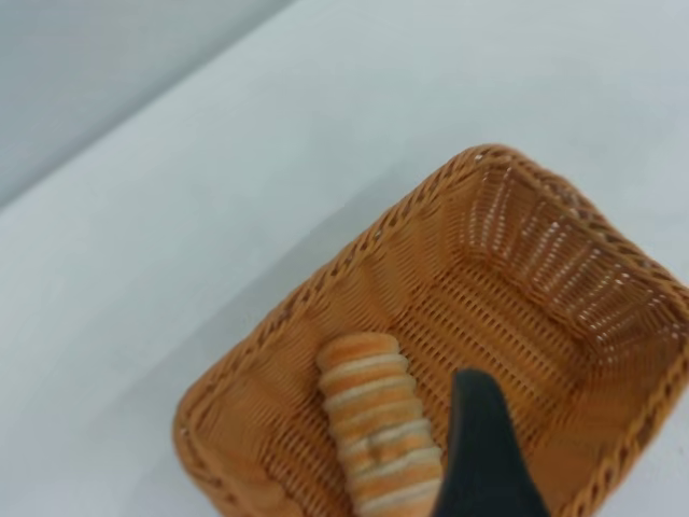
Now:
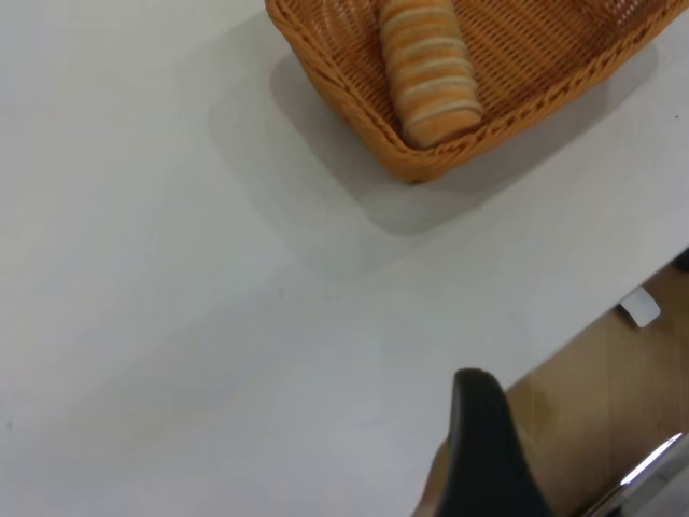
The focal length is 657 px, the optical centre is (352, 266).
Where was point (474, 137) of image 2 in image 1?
out of view
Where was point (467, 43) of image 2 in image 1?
[427, 382]
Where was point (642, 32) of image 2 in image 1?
[648, 439]
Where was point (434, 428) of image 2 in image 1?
out of view
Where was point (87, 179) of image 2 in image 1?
out of view
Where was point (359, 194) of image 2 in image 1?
out of view
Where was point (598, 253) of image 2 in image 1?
out of view
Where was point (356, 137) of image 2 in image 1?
out of view
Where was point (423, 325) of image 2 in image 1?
out of view
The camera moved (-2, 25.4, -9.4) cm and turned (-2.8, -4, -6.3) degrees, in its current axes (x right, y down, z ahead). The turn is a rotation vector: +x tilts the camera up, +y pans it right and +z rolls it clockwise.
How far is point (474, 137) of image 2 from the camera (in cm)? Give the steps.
Same point in image 1: out of view, so can't triangulate
Depth by eye ≈ 42.8 cm
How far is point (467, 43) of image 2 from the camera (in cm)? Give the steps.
Same point in image 1: (427, 382)
Lens distortion: small
Without the rotation = (427, 382) rotated by (2.8, 4, 6.3) degrees = (462, 360)
Shift in y = 360 − 43 = 317 px
Pixels from centre = 360 − 266 = 94 px
Depth = (focal length × move down − pixels from centre × move ahead) / shift = (657 × 25.4 − 94 × (-9.4)) / 317 = (16687.8 − (-883.6)) / 317 = 17571.4 / 317 = 55.4 cm
